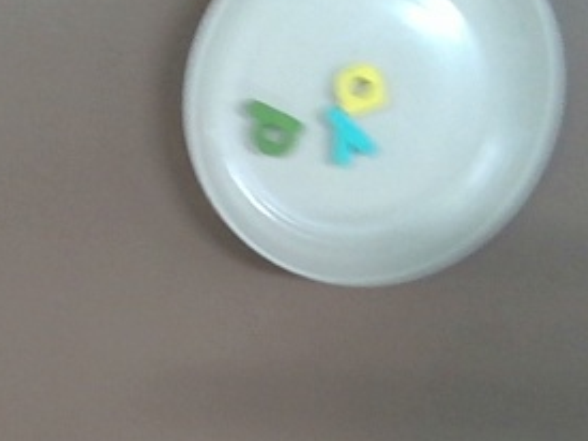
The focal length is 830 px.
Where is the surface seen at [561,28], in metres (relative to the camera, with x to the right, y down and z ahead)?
(0.142, -0.102, 0.494)

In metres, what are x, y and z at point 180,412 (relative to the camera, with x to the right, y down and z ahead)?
(-0.071, 0.120, 0.508)

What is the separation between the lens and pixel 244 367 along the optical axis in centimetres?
50.8

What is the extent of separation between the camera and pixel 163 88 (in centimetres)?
46.4

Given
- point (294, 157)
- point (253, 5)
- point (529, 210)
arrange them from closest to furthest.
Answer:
point (253, 5) → point (294, 157) → point (529, 210)

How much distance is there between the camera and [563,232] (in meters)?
0.521

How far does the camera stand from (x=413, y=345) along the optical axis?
1.714 ft

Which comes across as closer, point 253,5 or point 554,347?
point 253,5

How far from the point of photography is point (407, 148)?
0.490m

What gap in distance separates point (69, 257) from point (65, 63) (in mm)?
111

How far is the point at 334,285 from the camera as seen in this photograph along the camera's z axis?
1.660ft

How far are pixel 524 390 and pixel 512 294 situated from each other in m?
0.065

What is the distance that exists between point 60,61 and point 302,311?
20.2cm

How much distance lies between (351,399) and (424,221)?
120 millimetres

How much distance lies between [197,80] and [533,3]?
175mm

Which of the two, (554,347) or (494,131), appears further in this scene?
(554,347)

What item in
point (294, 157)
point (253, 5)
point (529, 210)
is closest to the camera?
point (253, 5)

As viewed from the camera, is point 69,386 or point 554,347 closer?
point 69,386

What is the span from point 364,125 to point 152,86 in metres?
0.120

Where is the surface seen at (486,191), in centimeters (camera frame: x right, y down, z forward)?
(10.5, -1.5, 49.3)

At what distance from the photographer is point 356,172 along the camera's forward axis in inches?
19.22

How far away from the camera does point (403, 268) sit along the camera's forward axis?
0.490 m

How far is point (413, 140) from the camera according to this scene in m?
0.490
